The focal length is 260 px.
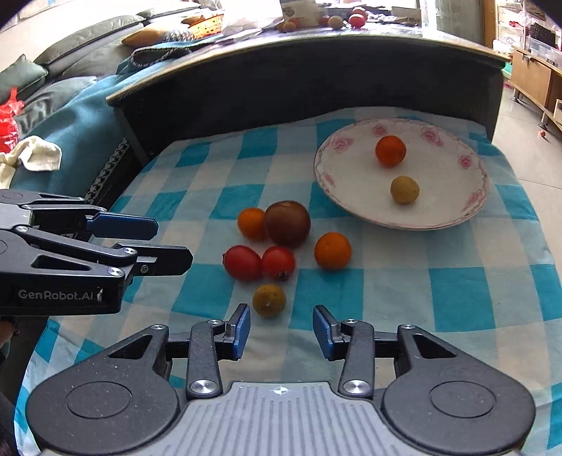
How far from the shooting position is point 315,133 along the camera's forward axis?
1.077 feet

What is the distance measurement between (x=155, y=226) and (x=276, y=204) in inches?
4.12

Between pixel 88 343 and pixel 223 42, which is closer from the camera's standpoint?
pixel 88 343

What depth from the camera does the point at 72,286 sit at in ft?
0.259

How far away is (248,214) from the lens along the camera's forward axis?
0.799 ft

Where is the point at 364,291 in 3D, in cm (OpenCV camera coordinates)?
(6.6, 3.4, 19.6)

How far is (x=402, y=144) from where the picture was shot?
0.238 meters

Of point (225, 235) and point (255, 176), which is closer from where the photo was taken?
point (225, 235)

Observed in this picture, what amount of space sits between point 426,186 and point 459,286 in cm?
11.2

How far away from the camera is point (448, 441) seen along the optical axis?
0.032 meters

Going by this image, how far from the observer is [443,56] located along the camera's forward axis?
0.207 metres

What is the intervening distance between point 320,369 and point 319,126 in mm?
300

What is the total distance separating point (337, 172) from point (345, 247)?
0.101 m

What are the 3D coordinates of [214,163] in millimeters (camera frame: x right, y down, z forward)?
(-97, -122, 357)

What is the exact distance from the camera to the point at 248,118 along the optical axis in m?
0.363

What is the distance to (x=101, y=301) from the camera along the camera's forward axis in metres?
0.093

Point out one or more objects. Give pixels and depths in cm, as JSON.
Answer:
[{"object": "checked cloth", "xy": [457, 291], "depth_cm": 17.1}, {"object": "small brownish fruit", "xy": [269, 301], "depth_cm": 19.2}]

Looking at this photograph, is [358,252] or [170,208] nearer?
[358,252]
